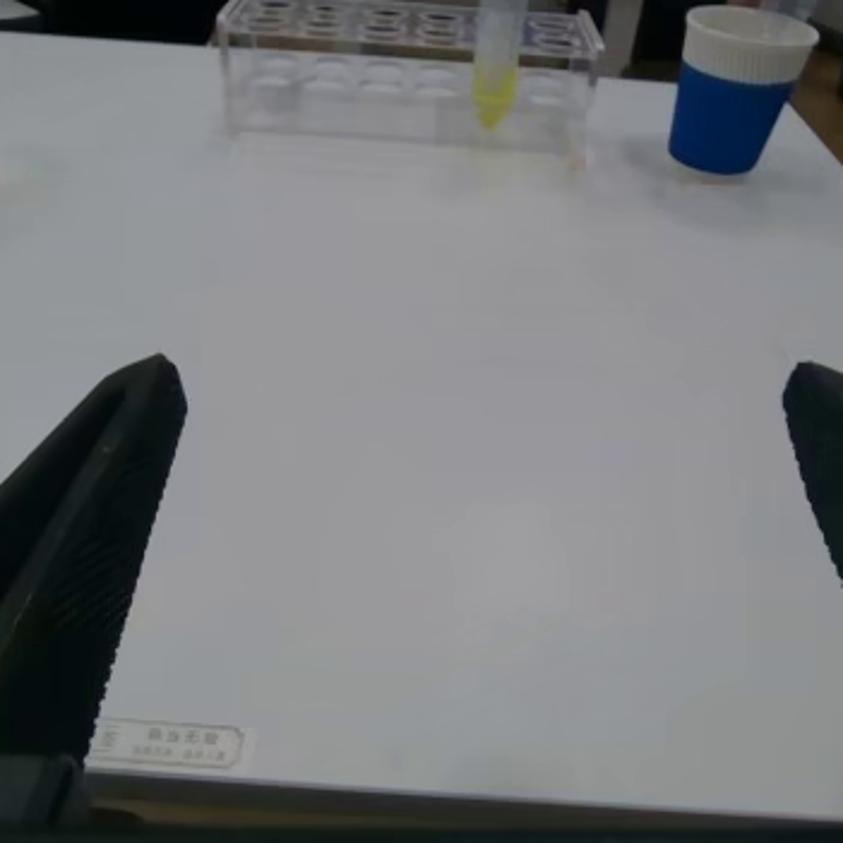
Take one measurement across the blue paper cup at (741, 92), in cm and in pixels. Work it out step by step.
Real span ≈ 6.4 cm
Edge pixels: (680, 84), (787, 99)
Apparent span = √((787 − 680)² + (99 − 84)²) = 108 px
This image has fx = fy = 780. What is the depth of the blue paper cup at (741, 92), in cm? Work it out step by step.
Depth = focal length × real span ÷ apparent span = 780 × 6.4 ÷ 108 = 46.2 cm
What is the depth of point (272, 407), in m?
0.33
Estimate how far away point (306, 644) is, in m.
0.25
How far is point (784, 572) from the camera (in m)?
0.28
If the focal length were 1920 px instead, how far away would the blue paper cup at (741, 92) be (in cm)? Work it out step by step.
Depth = focal length × real span ÷ apparent span = 1920 × 6.4 ÷ 108 = 113.8 cm
